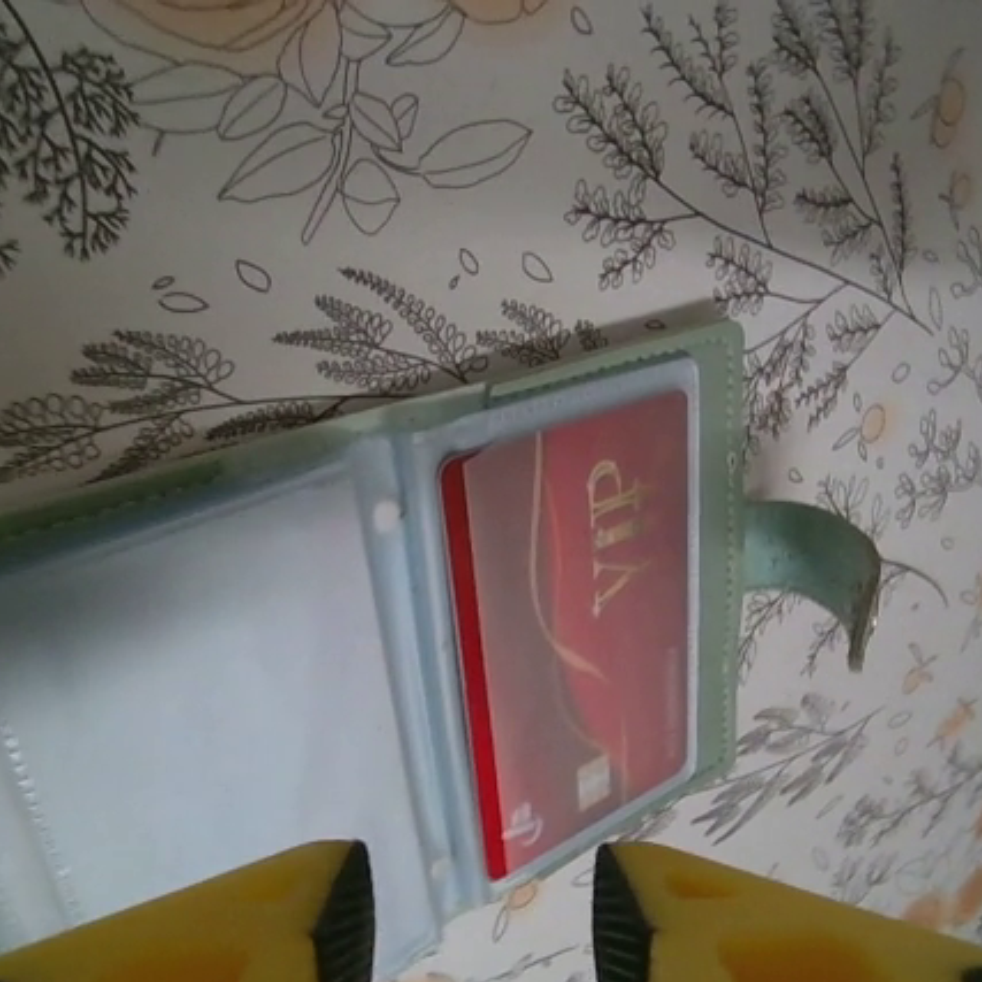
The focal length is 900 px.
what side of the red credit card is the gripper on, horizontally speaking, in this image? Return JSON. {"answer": "left"}
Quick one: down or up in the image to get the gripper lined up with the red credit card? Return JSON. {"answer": "up"}
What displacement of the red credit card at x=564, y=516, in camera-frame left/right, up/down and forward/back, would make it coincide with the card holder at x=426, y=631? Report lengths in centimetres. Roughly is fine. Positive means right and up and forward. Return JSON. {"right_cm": -2, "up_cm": -2, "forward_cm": -1}
